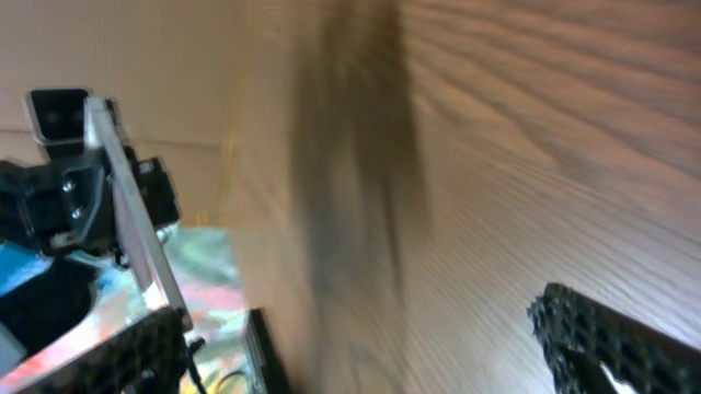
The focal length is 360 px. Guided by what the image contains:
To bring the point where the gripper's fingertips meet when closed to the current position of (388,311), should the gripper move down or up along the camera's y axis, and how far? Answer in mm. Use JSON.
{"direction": "down", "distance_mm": 53}

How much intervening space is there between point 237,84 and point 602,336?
2.449 ft

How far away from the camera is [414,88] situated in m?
0.247

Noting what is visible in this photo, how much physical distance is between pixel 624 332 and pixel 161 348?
0.100m

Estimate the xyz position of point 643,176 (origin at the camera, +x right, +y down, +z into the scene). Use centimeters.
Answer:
(11.1, -0.7, 13.1)

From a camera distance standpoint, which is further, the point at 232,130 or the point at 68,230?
the point at 232,130

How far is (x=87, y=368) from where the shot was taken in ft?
0.212

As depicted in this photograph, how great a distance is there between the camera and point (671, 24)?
125 millimetres

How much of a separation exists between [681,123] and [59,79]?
0.793 m

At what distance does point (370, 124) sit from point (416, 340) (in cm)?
16.8

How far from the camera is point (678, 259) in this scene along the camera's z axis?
123 mm

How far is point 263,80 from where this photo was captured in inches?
22.29

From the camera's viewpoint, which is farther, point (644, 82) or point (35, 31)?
point (35, 31)

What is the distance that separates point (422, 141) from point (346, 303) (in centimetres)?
16.7

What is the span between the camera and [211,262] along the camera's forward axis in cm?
93.8

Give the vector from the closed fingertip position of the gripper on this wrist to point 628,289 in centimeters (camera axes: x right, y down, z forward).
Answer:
(10.8, 0.1, 4.0)

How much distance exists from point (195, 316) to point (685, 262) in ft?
3.575

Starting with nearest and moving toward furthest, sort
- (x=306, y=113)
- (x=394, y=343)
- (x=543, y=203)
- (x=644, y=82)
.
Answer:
(x=644, y=82), (x=543, y=203), (x=394, y=343), (x=306, y=113)

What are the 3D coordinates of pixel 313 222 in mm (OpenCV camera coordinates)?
(-37, 30, 390)

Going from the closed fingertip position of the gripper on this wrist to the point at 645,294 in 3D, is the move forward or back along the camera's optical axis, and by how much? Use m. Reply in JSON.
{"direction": "forward", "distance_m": 0.035}

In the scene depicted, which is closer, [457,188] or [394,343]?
[457,188]

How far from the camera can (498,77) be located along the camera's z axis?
187 millimetres

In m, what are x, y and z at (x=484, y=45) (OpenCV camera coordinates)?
(0.076, -0.083, 0.195)

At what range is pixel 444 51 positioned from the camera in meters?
0.222

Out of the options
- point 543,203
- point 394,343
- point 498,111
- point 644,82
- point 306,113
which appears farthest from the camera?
point 306,113

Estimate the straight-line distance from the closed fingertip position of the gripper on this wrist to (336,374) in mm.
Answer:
281

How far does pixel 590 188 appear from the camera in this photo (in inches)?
5.79
